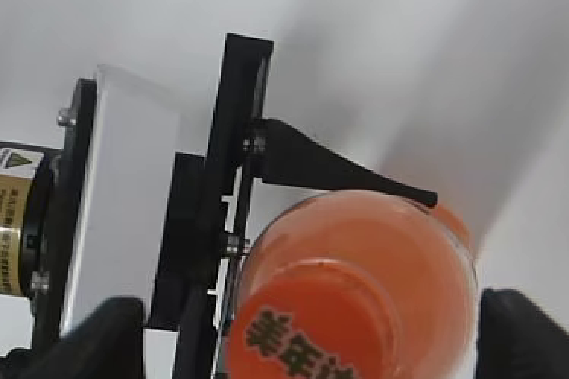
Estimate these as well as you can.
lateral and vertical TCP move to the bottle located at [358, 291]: Right by 0.8 cm; up by 0.3 cm
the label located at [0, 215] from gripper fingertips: 17.0 cm
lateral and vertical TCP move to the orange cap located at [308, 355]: Left by 0.1 cm; down by 0.6 cm
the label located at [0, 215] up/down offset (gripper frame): Down by 3.8 cm
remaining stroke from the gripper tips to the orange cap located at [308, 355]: 0.7 cm
